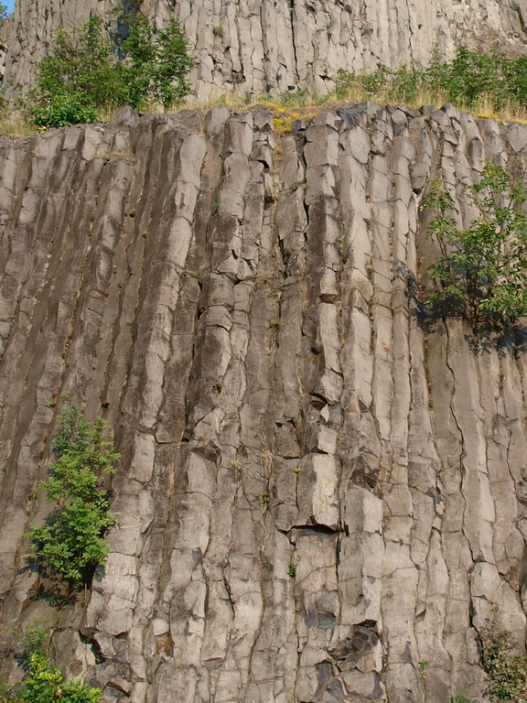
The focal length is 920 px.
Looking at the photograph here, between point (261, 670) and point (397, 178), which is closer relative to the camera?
point (261, 670)

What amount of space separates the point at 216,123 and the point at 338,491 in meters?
7.04

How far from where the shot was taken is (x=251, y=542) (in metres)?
12.9

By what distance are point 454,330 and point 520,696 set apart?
17.8 feet

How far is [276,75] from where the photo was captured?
23.8 meters

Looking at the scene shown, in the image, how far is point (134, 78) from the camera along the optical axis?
21.4m

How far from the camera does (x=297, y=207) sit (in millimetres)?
15432

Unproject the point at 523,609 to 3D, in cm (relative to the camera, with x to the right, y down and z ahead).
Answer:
(361, 353, 1296)

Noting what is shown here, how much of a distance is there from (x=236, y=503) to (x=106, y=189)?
6205mm

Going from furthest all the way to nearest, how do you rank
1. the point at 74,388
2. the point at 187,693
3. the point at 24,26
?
1. the point at 24,26
2. the point at 74,388
3. the point at 187,693

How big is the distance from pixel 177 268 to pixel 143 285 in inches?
24.3

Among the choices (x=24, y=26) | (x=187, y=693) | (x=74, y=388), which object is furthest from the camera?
(x=24, y=26)

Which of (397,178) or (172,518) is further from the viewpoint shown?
(397,178)

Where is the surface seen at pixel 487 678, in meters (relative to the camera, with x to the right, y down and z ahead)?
(2.95, 4.24, 12.43)

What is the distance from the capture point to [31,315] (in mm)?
15506

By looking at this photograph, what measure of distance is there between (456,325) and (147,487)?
17.8 feet

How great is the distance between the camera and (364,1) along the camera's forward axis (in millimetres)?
26449

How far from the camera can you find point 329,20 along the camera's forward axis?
82.4 feet

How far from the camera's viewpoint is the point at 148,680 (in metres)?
12.2

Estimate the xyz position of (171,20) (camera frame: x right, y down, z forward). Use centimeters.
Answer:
(-243, -866, 2379)

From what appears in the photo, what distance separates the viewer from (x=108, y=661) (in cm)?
1222

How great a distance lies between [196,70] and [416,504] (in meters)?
14.3
